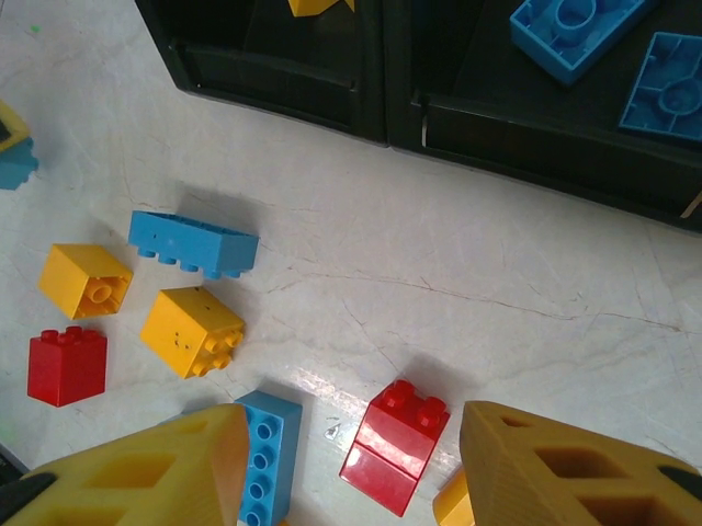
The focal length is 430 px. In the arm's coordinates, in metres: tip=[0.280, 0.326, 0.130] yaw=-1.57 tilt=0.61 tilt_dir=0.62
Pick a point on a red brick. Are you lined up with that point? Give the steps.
Red brick: at (396, 444)
Going straight down, the gripper lands at: (446, 344)
Error right in the image ~ -0.015 m
Error up in the image ~ -0.038 m
Image right, in the arm's axes = (cos(yaw), sin(yaw)) = (cos(-1.57), sin(-1.57)) = (0.001, -1.000)
Image up, in the arm's axes = (-sin(yaw), cos(yaw)) = (1.000, 0.001)
Move = error right * image right + error up * image up = -0.015 * (0.001, -1.000) + (-0.038) * (1.000, 0.001) = (-0.038, 0.015) m
Goal = tip + move = (0.280, 0.326) + (-0.038, 0.015) = (0.242, 0.341) m
Distance to move = sqrt((-0.038)**2 + 0.015**2) = 0.041 m
Lined up (within 0.02 m)? 0.041 >= 0.02, so no
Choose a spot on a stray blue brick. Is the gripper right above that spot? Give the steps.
Stray blue brick: at (270, 449)
Going straight down, the gripper lands at: (446, 344)
Error right in the image ~ -0.086 m
Error up in the image ~ -0.056 m
Image right, in the arm's axes = (cos(yaw), sin(yaw)) = (cos(-1.57), sin(-1.57)) = (0.001, -1.000)
Image up, in the arm's axes = (-sin(yaw), cos(yaw)) = (1.000, 0.001)
Move = error right * image right + error up * image up = -0.086 * (0.001, -1.000) + (-0.056) * (1.000, 0.001) = (-0.056, 0.086) m
Goal = tip + move = (0.280, 0.326) + (-0.056, 0.086) = (0.224, 0.412) m
Distance to move = sqrt((-0.056)**2 + 0.086**2) = 0.103 m
Lined up (within 0.02 m)? 0.103 >= 0.02, so no
